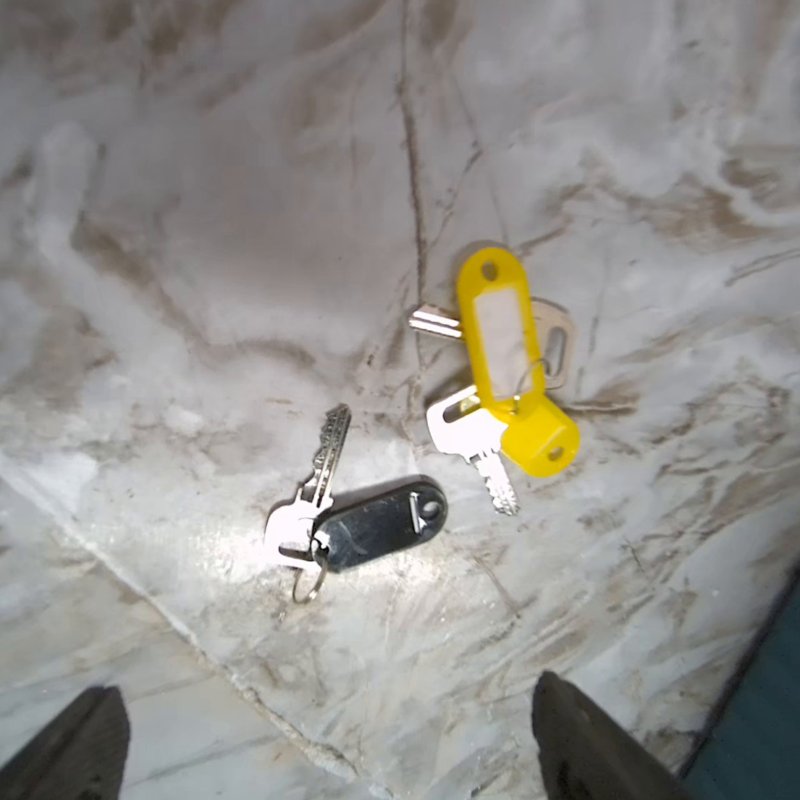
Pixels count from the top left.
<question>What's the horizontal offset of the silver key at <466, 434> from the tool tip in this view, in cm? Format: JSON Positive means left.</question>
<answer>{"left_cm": -4.5}</answer>
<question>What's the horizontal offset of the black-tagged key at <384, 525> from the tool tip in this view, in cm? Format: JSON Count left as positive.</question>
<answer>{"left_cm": -1.8}</answer>
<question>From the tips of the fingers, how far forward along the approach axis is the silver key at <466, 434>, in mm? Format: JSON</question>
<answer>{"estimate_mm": 82}</answer>
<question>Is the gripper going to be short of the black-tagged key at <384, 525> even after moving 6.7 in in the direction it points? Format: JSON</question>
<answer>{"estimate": false}</answer>
